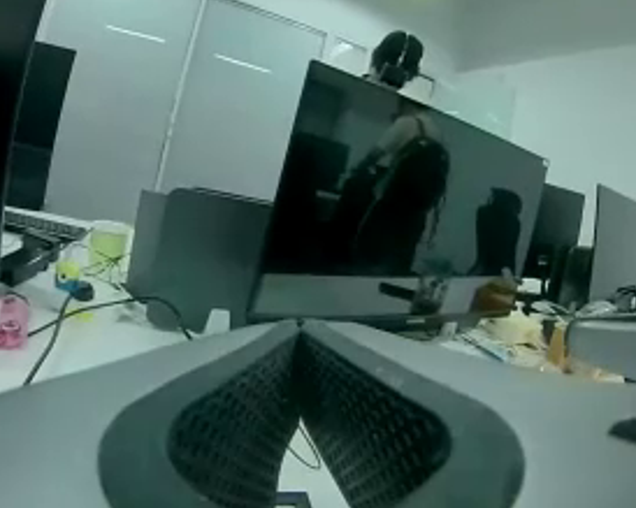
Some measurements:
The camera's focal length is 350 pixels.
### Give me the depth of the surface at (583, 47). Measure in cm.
Roughly 231.8 cm from the viewpoint.

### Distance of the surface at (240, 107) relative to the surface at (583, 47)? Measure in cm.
313.5 cm

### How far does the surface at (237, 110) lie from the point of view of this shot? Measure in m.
Approximately 2.777 m.

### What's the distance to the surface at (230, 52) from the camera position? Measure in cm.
Roughly 258.5 cm from the viewpoint.

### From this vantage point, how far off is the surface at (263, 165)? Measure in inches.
The surface at (263, 165) sits about 119.4 in away.

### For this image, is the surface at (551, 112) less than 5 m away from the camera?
Yes

